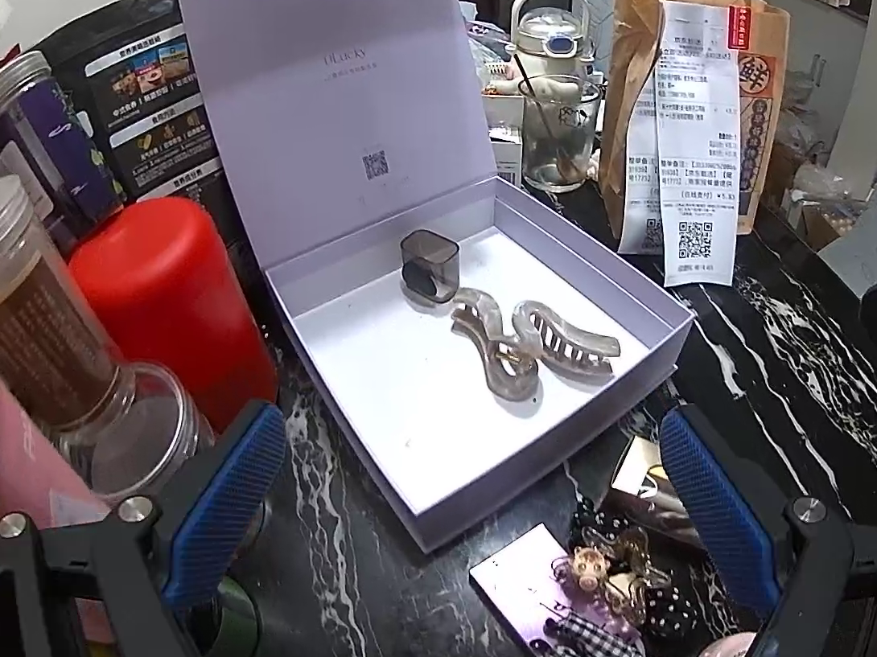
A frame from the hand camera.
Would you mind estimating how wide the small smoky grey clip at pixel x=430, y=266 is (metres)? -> The small smoky grey clip at pixel x=430, y=266: about 0.046 m.
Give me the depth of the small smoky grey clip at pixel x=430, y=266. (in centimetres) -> 37.3 cm or so.
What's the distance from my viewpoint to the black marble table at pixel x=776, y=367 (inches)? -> It's 13.2 in away.
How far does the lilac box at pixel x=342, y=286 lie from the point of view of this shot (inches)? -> Its depth is about 15.6 in.
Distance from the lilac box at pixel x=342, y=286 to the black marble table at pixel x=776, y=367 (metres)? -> About 0.362 m.
